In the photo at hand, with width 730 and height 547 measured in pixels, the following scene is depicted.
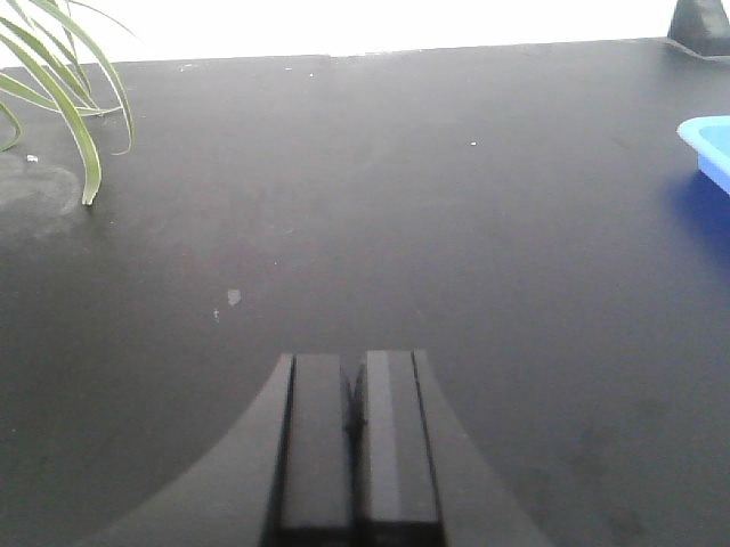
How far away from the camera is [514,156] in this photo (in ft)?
1.625

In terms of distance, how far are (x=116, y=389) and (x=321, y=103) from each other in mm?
406

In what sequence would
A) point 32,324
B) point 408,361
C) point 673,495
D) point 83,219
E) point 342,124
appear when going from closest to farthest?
1. point 408,361
2. point 673,495
3. point 32,324
4. point 83,219
5. point 342,124

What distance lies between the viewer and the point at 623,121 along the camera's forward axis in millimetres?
548

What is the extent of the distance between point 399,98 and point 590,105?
0.649 ft

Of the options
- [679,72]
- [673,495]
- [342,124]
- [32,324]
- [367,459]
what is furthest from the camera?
[679,72]

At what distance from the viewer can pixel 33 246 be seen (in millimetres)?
402

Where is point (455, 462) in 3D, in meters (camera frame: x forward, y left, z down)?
(0.082, -0.014, 0.031)

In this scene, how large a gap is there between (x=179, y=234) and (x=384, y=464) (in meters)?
0.358

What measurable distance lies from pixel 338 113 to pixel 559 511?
450 mm

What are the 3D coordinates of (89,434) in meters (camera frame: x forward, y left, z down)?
(0.269, 0.128, 0.089)

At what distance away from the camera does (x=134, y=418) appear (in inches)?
10.89

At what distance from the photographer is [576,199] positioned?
1.416 ft

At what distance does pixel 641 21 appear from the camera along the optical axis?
2.496 ft

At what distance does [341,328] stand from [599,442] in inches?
5.64

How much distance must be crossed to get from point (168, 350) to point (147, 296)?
0.176ft

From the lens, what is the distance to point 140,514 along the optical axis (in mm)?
68

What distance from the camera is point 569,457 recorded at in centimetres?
25.2

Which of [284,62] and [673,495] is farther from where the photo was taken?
[284,62]

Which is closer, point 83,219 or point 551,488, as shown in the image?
point 551,488

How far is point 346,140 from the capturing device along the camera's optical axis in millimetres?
534

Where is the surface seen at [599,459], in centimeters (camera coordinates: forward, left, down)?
(25.0, -10.8, 9.3)

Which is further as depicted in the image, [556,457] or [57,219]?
[57,219]
